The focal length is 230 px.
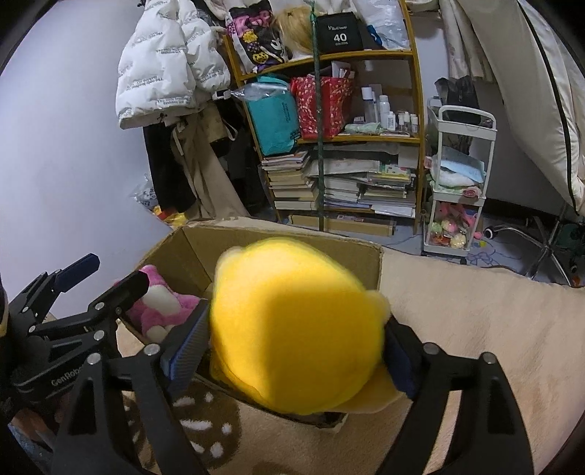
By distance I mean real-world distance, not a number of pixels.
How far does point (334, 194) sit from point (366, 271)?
79.8 cm

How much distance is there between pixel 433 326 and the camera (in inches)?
8.24

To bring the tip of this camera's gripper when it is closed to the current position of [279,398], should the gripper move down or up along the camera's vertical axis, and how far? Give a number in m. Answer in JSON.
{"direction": "down", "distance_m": 0.026}

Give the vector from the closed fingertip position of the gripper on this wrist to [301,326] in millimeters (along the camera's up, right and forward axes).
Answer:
(5, 2, -49)

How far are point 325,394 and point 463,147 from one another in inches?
38.14

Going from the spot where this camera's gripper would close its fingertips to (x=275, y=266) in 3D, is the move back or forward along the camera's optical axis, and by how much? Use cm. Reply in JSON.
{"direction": "back", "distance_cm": 3.7}

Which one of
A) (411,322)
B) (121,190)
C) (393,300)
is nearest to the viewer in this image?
(411,322)

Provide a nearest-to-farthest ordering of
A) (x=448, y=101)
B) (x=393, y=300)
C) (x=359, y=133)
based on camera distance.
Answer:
1. (x=393, y=300)
2. (x=448, y=101)
3. (x=359, y=133)

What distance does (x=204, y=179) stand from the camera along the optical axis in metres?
1.00

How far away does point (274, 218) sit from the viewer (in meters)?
1.17

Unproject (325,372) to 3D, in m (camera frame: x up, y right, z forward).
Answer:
(-0.050, 0.013, 0.075)

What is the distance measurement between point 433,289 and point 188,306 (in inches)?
11.37

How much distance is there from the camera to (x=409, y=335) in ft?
0.26

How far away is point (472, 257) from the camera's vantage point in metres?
0.70

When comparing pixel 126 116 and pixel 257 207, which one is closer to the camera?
pixel 126 116

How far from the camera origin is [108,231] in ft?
2.89

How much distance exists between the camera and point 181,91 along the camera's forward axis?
1.826 feet

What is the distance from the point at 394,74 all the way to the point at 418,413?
1099 millimetres

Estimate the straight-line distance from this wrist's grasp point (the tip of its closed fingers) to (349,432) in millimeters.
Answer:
151

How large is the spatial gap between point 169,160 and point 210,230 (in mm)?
824

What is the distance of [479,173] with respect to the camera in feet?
1.77

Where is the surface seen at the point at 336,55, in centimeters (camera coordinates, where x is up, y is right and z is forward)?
(63.3, 15.1, 55.7)

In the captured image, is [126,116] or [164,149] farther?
[164,149]

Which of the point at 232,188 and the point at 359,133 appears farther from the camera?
the point at 232,188

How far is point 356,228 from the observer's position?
3.254 feet

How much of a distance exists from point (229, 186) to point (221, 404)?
0.95 m

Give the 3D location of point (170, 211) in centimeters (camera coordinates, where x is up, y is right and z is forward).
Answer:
(15.5, -59.8, 99.6)
